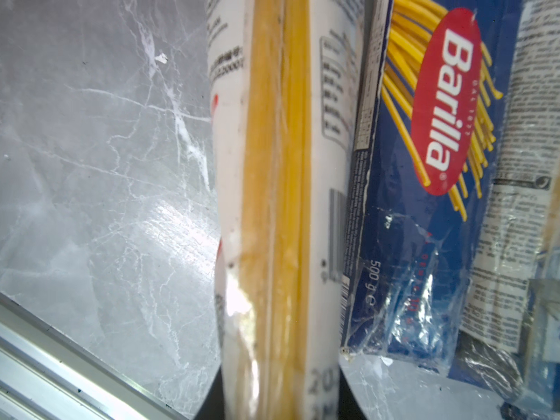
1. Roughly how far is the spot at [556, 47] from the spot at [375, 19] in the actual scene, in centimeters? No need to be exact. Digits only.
9
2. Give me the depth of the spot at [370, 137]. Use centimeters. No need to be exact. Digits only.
13
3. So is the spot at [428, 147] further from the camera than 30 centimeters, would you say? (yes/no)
No
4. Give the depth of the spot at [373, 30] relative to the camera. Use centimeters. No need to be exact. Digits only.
13
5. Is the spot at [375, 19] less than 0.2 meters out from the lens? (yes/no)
Yes
